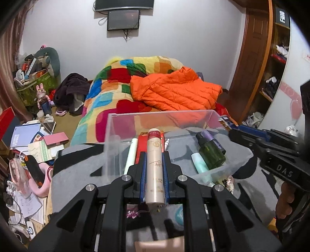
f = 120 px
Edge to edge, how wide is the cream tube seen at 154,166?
1.4 cm.

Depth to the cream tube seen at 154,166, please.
9.7 cm.

